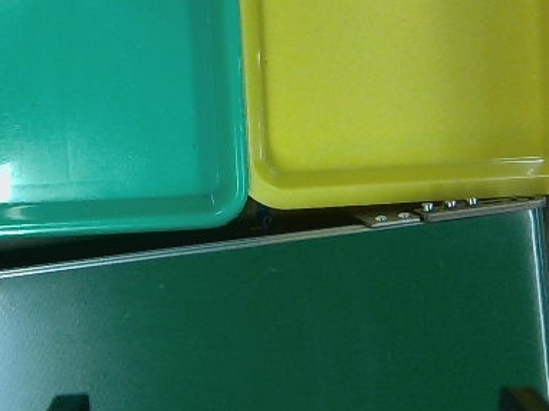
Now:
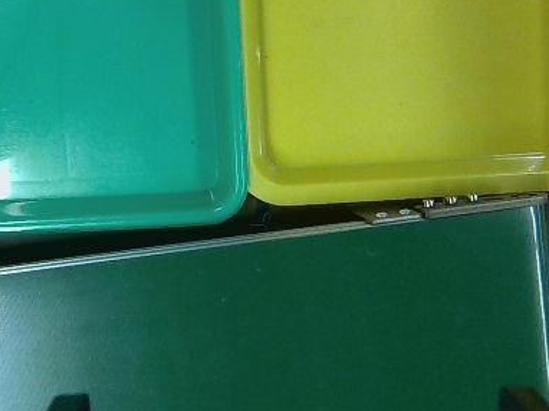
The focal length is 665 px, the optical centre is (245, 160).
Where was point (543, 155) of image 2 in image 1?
[542, 159]
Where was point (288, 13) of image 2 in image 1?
[288, 18]
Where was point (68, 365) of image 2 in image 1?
[70, 367]
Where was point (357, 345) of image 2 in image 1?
[357, 348]
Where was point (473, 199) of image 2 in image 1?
[472, 202]
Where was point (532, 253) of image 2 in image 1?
[531, 256]
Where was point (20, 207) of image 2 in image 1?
[22, 211]
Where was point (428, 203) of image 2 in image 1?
[428, 206]
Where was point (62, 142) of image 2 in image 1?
[64, 146]
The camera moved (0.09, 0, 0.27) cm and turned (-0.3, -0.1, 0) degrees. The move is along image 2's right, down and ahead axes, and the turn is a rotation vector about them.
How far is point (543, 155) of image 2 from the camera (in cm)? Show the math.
In image 1: (542, 159)
Lens distortion: small
Corrected for the turn = (542, 159) rotated by (0.3, 0.1, 0) degrees = (543, 156)
Disparity in y = 156 - 155 = 1 px, too small to triangulate
Estimated depth ≈ 48.4 cm
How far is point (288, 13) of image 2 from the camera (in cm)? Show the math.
In image 1: (288, 18)
Lens distortion: small
Corrected for the turn = (288, 18) rotated by (0.3, 0.1, 0) degrees = (289, 14)
Disparity in x = 289 - 288 = 1 px, too small to triangulate
Estimated depth ≈ 47.3 cm
